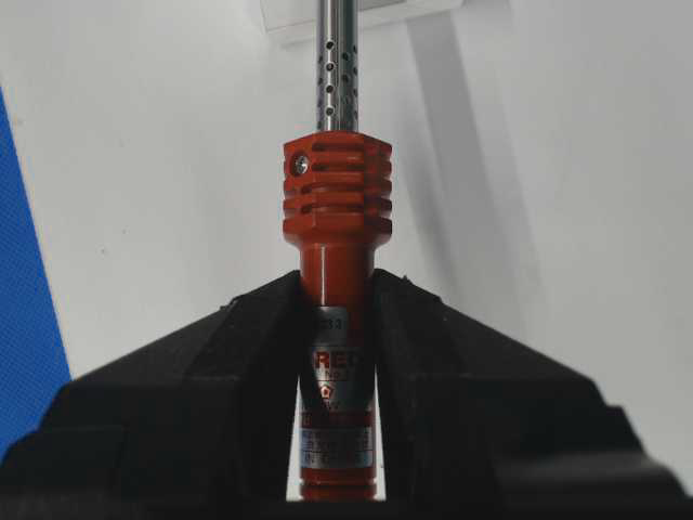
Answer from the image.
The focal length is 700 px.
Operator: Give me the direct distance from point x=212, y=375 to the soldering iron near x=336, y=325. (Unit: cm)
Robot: 6.2
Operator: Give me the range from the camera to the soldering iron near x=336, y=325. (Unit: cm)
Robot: 14.7
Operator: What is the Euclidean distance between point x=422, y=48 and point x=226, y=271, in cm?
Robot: 8.7
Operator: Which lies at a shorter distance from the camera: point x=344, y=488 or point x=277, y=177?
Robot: point x=344, y=488
